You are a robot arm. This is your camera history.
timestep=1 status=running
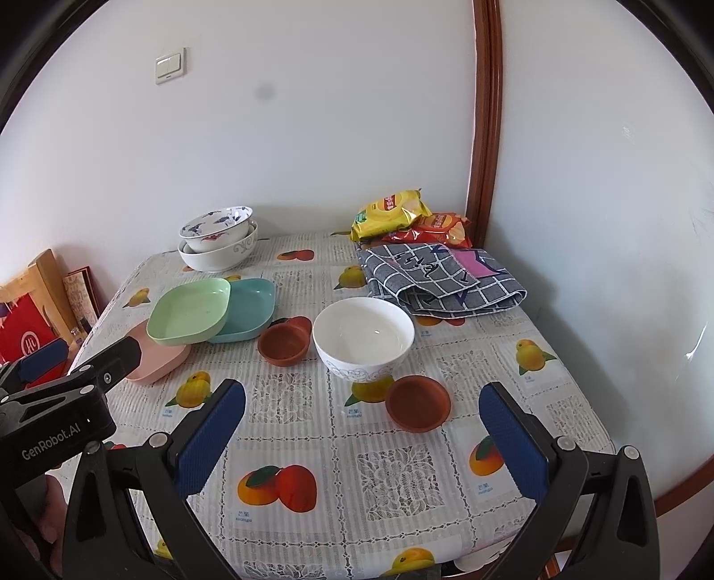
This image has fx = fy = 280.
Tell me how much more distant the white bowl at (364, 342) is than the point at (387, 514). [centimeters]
17.1
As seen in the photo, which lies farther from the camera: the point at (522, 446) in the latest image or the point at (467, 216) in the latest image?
point at (467, 216) in the latest image
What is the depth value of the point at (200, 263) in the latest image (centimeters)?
49.5
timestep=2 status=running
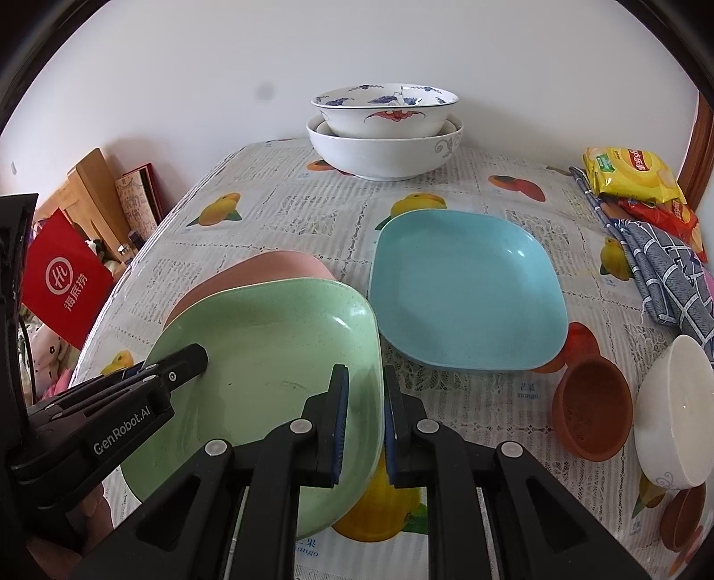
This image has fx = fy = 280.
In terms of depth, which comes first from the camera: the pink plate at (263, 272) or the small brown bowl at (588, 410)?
small brown bowl
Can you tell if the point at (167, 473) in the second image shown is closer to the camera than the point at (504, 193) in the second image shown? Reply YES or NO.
YES
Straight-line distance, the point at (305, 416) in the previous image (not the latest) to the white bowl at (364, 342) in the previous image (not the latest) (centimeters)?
13.3
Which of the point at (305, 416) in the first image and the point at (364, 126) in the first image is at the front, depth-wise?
point at (305, 416) in the first image
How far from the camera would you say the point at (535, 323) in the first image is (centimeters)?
56.3
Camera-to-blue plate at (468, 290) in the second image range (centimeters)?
20.4
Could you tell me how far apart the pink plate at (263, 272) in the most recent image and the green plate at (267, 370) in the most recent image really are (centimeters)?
8.7
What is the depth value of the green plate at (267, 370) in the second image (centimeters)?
15.3
